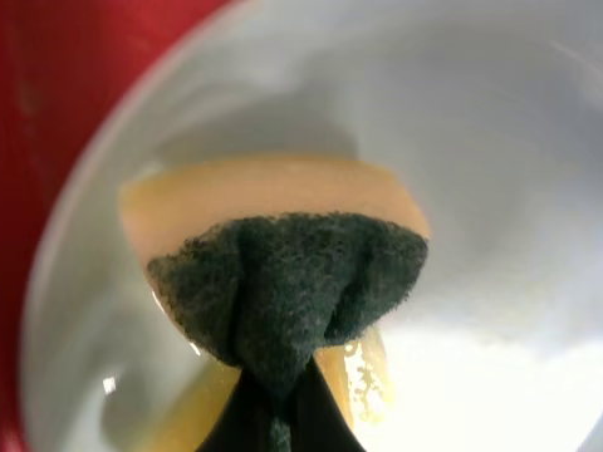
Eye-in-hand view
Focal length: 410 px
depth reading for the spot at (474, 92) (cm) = 10.4
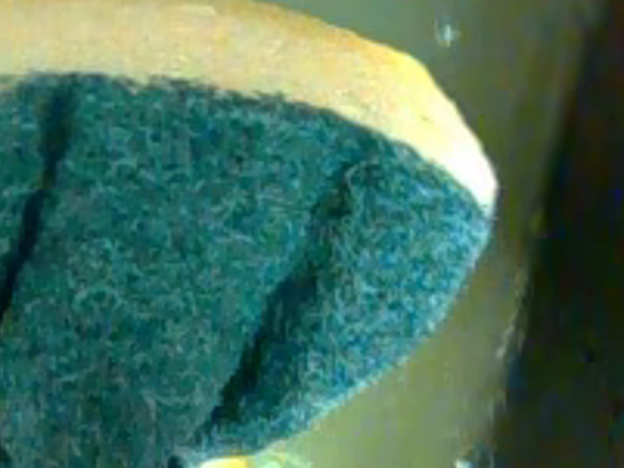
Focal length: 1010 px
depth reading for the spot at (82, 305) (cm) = 7.7
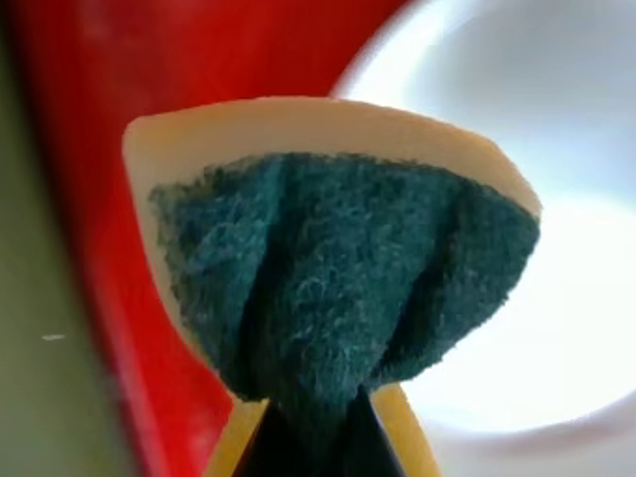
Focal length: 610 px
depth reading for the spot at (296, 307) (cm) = 7.8
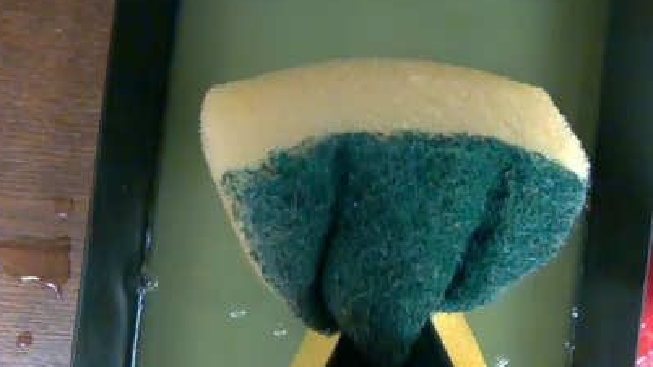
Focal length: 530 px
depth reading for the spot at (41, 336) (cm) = 22.5
